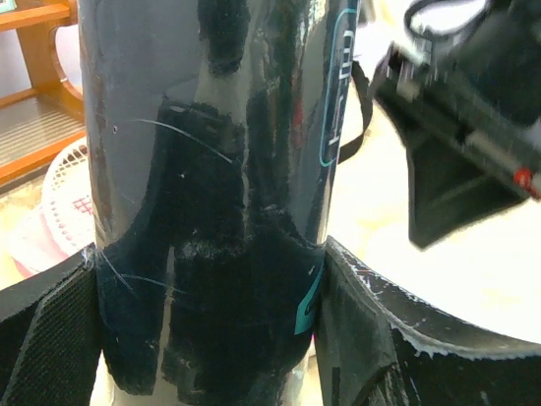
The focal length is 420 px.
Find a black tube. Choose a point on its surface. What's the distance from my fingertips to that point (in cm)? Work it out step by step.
Where the fingertips would meet: pixel (222, 245), depth: about 14.8 cm
Black tube: pixel (218, 13), depth: about 7.6 cm
Ahead = object depth - fingertip depth = 7.6 - 14.8 = -7.2 cm
Right of the fingertips: about 0.3 cm
Down from the fingertips: about -5.4 cm
Straight-line distance = sqrt(ahead^2 + right^2 + down^2) = sqrt((-7.2)^2 + 0.3^2 + (-5.4)^2) = 9.0 cm
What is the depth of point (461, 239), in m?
0.394
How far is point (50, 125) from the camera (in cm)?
55.4
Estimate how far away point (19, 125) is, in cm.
55.0
